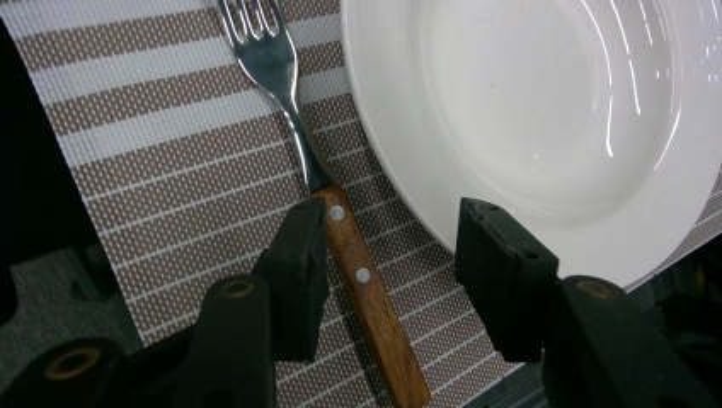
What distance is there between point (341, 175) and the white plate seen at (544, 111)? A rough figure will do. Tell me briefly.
Around 4 inches, point to point.
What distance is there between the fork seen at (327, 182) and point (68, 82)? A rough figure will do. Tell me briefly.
Around 4 inches, point to point.
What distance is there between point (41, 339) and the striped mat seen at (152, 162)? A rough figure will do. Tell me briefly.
Around 28 inches, point to point.
